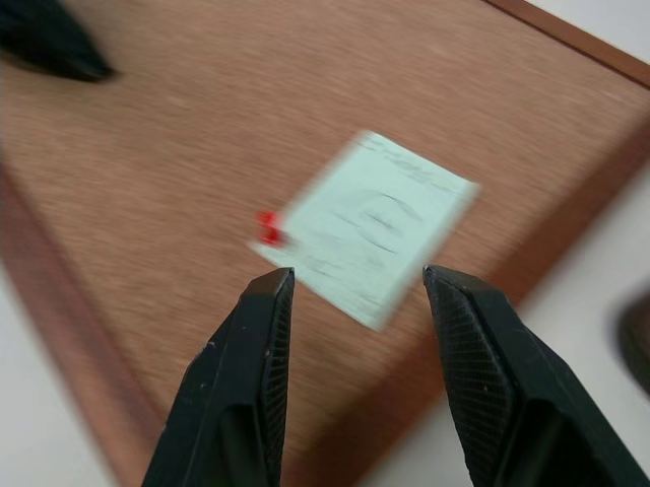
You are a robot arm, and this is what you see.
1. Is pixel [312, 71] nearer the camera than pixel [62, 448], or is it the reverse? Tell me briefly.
Closer: pixel [62, 448]
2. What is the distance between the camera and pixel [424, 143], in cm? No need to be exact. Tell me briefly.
Maybe 17 cm.
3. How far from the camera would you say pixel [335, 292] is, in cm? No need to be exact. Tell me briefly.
About 13 cm from the camera.
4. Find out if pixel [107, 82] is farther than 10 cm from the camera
Yes.
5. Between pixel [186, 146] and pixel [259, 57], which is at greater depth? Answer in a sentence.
Pixel [259, 57] is further.
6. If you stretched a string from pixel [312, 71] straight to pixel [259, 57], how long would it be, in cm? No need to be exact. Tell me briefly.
Around 3 cm.
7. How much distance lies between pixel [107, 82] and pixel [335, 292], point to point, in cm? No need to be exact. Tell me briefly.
Around 15 cm, point to point.
